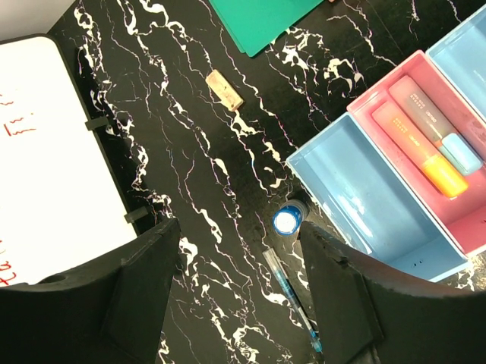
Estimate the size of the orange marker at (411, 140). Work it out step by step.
Actual size ≈ 11.6 cm
Edges: (380, 107), (460, 193)
Apparent size = √((460 − 380)² + (193 − 107)²) = 117 px
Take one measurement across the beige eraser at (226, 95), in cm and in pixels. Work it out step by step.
Actual size ≈ 5.7 cm
Edges: (209, 74), (238, 108)
Apparent size = √((238 − 209)² + (108 − 74)²) = 45 px
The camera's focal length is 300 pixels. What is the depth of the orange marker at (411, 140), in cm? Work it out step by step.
Distance = focal length × actual size / apparent size = 300 × 11.6 / 117 = 29.7 cm
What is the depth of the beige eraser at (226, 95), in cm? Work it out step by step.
Distance = focal length × actual size / apparent size = 300 × 5.7 / 45 = 38.0 cm
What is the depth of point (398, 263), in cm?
32.1
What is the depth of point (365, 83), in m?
0.328
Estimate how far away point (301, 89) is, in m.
0.351
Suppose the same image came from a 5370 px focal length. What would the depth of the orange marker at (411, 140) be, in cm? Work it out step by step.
Distance = focal length × actual size / apparent size = 5370 × 11.6 / 117 = 532.4 cm
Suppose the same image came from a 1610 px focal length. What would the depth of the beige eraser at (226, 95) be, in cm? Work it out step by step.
Distance = focal length × actual size / apparent size = 1610 × 5.7 / 45 = 203.9 cm
